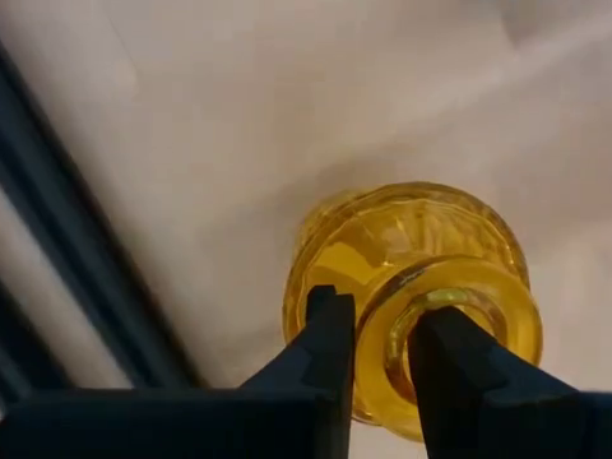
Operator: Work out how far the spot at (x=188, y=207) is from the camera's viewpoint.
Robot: approx. 19 centimeters
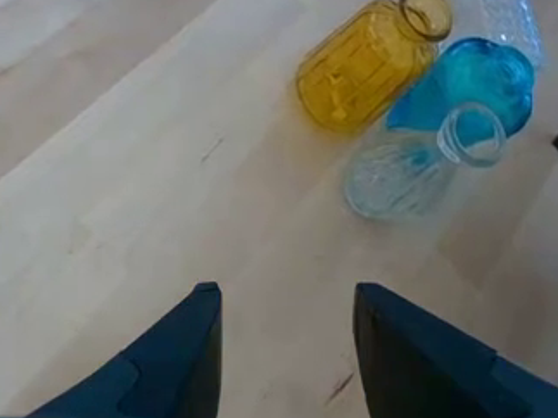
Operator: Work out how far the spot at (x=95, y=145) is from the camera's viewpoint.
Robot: approx. 34 centimeters
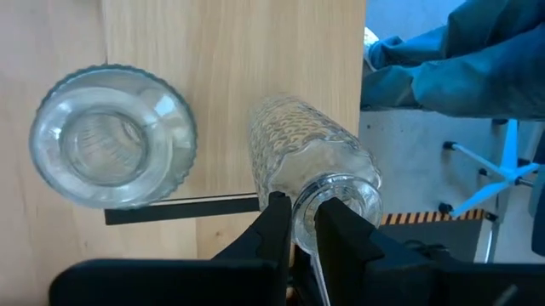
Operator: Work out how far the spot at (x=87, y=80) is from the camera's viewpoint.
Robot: approx. 8 centimeters
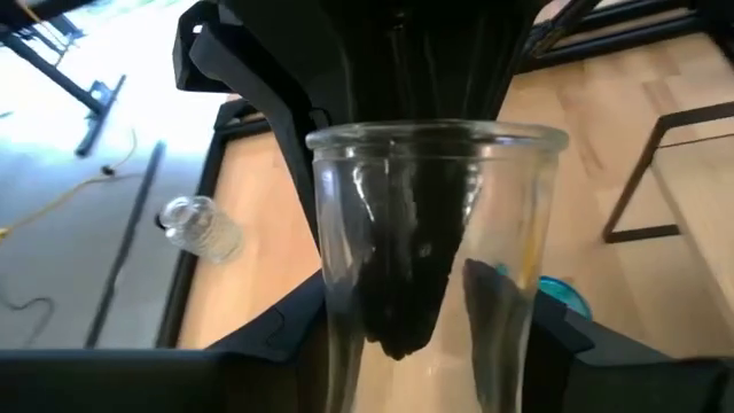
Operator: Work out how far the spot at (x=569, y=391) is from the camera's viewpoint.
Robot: approx. 6 centimeters
